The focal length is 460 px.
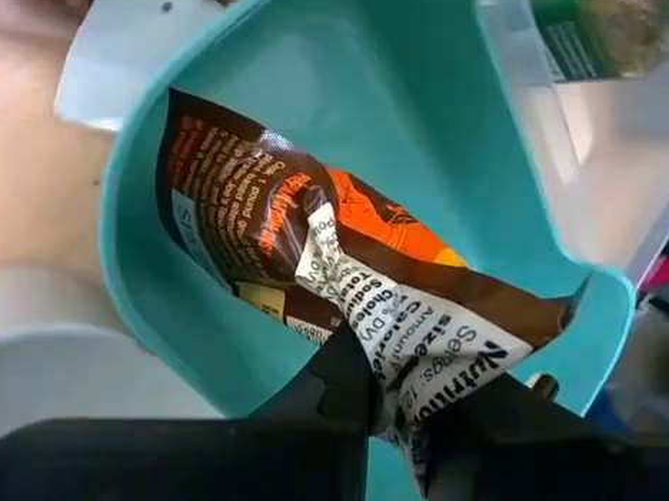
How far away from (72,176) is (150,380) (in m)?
0.075

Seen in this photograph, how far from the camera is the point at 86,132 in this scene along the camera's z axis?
0.452 feet

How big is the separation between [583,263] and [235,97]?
0.561 ft

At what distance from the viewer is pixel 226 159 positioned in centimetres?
10.5

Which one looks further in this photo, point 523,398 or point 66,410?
point 66,410

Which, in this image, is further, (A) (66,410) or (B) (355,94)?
(B) (355,94)

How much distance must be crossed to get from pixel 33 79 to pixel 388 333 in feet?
0.401

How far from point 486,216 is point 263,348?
127 millimetres

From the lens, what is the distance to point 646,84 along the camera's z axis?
0.915 ft

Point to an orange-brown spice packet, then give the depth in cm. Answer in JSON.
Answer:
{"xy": [286, 206], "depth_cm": 9.7}

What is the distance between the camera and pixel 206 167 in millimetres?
107

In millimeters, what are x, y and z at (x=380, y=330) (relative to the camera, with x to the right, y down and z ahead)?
(8, 14, 79)

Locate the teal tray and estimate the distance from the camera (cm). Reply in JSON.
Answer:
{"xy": [299, 77], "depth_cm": 17.4}

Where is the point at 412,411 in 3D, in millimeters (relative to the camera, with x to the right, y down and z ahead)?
(13, 26, 74)

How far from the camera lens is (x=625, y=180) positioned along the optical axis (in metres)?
0.308

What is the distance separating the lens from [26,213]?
5.26 inches

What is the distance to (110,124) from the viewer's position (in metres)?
0.138

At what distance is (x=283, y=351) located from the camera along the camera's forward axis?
0.629ft
